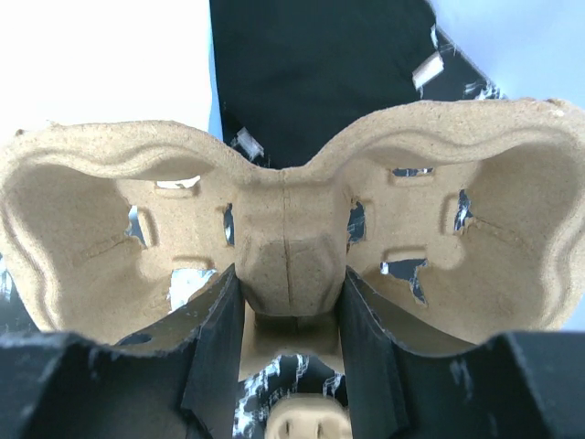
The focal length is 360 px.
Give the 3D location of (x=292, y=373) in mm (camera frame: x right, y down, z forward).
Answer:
(-4, 209, 497)

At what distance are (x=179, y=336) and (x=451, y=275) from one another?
0.425 feet

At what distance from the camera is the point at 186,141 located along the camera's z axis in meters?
0.10

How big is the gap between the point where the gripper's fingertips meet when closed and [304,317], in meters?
0.02

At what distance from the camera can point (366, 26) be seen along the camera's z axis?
431mm

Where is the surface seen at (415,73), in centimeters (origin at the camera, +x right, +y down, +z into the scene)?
(15.9, -19.9, 47.3)

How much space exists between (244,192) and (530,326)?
11.6 cm

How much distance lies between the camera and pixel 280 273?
11.8 centimetres

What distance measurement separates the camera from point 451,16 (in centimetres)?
48.3

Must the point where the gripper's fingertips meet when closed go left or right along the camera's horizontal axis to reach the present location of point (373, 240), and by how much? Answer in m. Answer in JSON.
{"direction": "right", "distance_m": 0.036}

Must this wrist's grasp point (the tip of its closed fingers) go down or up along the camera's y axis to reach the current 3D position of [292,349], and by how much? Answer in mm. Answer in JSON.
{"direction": "down", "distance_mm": 28}

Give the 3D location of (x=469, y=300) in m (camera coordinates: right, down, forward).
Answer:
(0.074, 0.033, 0.153)

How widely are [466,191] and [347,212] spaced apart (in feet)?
0.18

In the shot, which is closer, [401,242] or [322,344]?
[322,344]

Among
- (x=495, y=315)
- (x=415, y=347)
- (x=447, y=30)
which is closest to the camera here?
(x=415, y=347)

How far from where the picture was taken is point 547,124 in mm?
100

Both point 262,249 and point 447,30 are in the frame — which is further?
point 447,30

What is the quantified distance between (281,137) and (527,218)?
326 mm

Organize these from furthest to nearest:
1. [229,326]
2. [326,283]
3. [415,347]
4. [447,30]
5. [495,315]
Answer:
[447,30], [495,315], [326,283], [229,326], [415,347]

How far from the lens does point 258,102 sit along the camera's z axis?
1.372 ft

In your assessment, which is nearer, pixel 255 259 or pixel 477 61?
pixel 255 259

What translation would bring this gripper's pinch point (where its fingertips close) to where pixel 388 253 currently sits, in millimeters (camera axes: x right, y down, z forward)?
(44, -6, 14)

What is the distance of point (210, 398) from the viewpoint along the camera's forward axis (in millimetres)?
74

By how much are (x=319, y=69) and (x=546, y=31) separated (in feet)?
0.88

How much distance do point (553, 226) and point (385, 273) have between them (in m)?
0.07

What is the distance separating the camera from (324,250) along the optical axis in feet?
0.38

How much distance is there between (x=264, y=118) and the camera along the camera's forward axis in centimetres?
41.9
